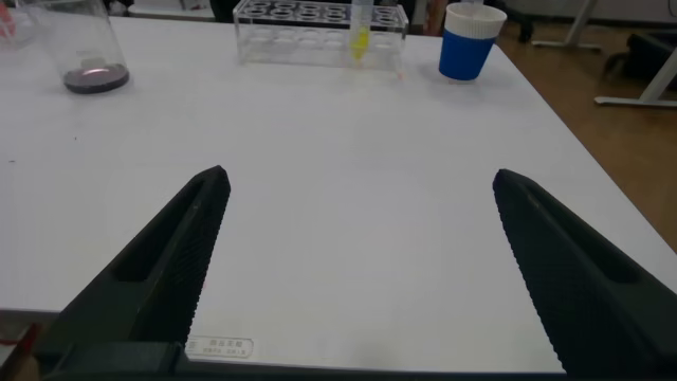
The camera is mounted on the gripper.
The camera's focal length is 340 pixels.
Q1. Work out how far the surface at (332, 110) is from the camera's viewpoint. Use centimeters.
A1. Approximately 42.4 cm.

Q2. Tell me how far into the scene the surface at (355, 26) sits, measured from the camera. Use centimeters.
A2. 47.2 cm, roughly.

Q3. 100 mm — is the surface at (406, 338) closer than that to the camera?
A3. no

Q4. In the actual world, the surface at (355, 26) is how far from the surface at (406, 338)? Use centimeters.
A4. About 40.9 cm apart.

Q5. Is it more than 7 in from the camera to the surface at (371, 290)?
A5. yes

